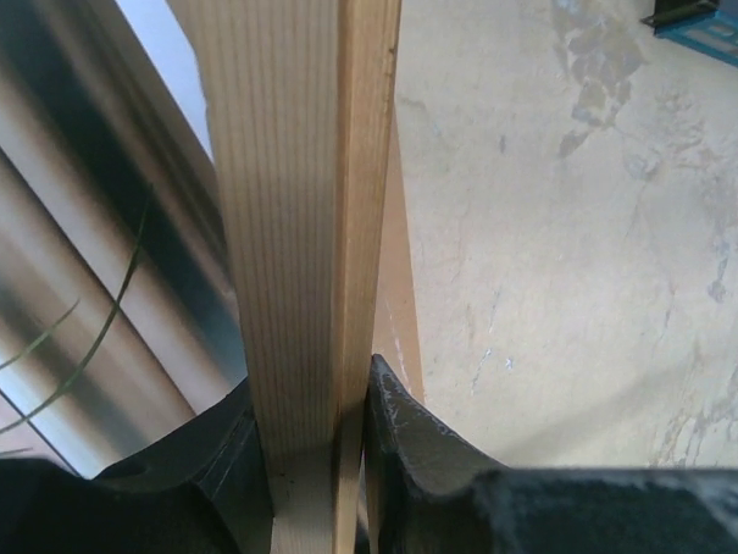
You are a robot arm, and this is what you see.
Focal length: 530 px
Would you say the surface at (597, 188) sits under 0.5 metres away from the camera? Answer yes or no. yes
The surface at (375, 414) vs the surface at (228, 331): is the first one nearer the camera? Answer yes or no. yes
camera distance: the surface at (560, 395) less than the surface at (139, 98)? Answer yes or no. no
